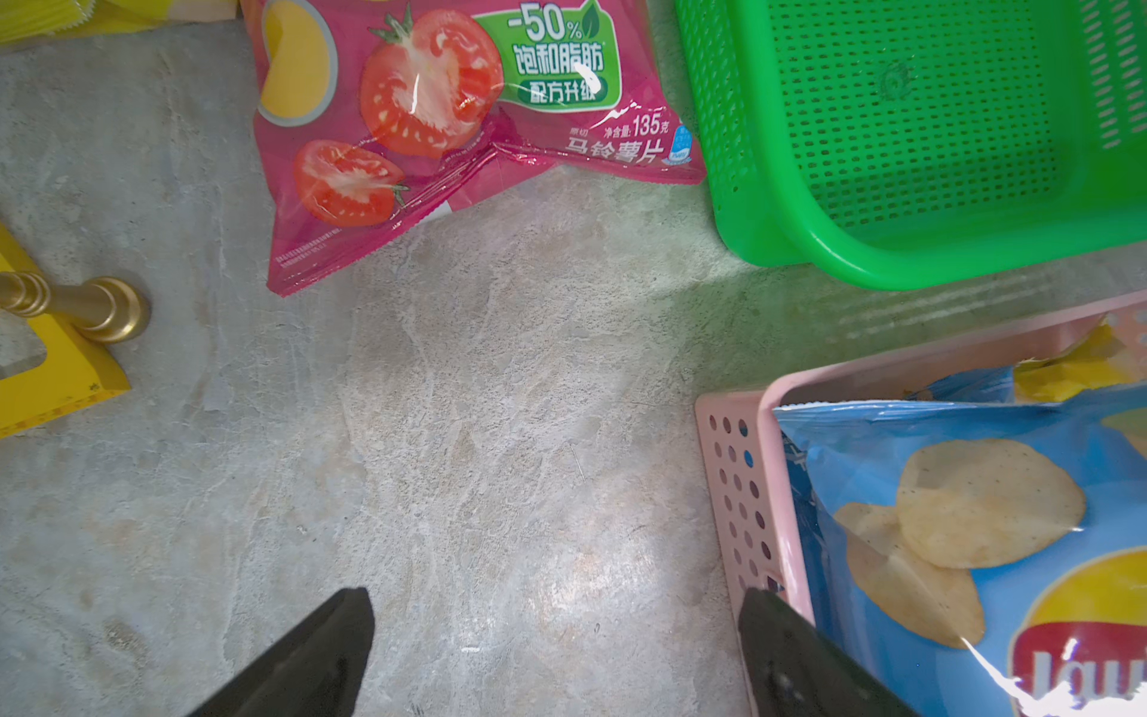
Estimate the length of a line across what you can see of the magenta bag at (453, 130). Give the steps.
Real size ≈ 16.6 cm
Edge pixels: (259, 148), (671, 110)
Apparent size = sqrt((671 - 259)^2 + (148 - 110)^2) = 414 px
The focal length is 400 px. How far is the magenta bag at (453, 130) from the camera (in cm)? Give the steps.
Distance from the camera = focal length * real size / apparent size = 400 * 16.6 / 414 = 16.0 cm
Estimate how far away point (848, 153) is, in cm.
27.6
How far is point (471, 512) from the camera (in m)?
0.229
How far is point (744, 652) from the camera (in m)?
0.092
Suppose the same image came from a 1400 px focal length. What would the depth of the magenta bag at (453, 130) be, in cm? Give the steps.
Distance from the camera = focal length * real size / apparent size = 1400 * 16.6 / 414 = 56.1 cm
